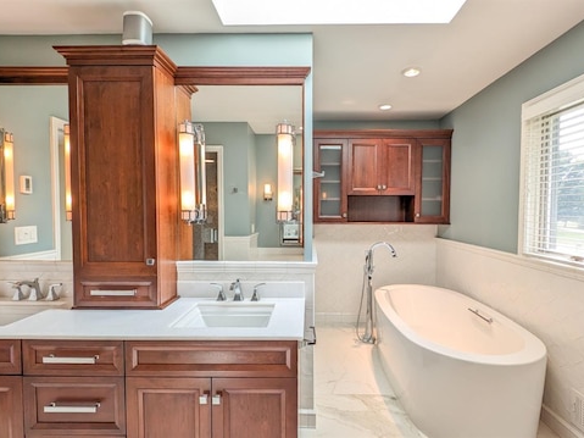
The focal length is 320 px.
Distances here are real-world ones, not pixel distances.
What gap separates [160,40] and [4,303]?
1.88m

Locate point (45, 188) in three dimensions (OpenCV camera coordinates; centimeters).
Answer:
(-158, -20, 216)

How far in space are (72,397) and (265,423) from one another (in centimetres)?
88

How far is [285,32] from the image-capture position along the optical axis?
200cm

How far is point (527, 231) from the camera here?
7.44 feet

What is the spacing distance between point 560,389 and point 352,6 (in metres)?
2.63

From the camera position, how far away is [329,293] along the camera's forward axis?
388 centimetres

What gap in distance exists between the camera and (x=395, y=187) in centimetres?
362

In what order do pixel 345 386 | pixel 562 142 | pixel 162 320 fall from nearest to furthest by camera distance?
pixel 162 320, pixel 562 142, pixel 345 386

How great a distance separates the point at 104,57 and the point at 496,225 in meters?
3.01

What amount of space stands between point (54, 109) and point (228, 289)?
5.21ft

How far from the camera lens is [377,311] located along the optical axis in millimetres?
2938

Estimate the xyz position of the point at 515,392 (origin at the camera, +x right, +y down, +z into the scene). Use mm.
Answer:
(1224, 947, 1715)

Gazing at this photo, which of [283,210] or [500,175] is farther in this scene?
[500,175]

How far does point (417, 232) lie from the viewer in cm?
383

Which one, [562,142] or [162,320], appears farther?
[562,142]

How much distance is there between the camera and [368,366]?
2825 millimetres

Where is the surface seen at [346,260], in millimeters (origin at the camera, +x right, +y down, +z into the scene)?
(663, 495, 3835)

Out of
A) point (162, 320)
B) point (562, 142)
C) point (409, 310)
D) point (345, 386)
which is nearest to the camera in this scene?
point (162, 320)

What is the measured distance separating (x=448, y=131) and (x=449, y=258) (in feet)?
4.62

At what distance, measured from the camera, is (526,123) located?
2.28 metres

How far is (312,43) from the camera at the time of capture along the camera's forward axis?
2062 millimetres

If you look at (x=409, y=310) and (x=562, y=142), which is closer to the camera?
(x=562, y=142)
